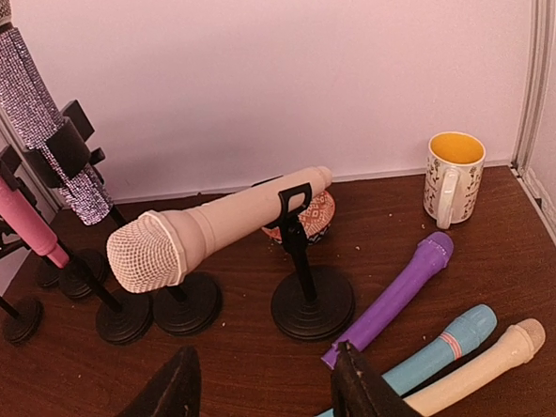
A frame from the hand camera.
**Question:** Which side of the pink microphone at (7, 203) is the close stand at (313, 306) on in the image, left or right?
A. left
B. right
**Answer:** B

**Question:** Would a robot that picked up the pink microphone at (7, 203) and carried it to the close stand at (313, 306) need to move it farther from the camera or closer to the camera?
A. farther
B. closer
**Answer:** A

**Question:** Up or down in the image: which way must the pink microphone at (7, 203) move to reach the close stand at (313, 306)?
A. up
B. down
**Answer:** B

